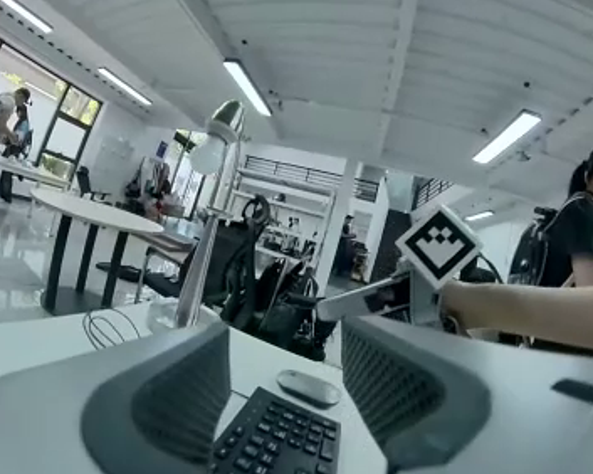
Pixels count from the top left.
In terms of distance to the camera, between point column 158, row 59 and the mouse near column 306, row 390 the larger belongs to point column 158, row 59.
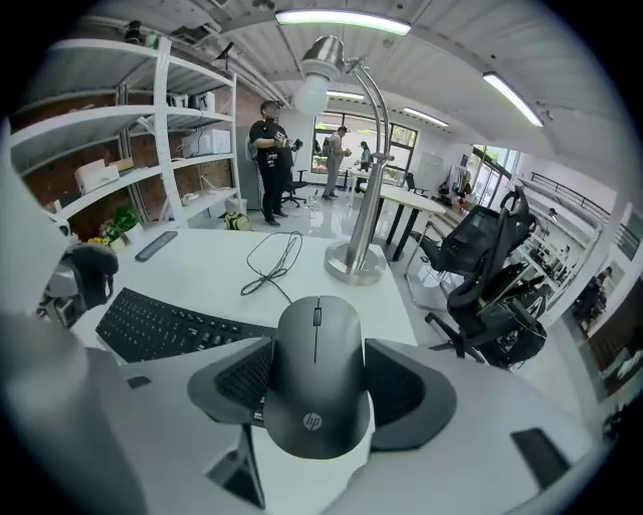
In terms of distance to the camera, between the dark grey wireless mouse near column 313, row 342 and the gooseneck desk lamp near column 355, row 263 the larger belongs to the gooseneck desk lamp.
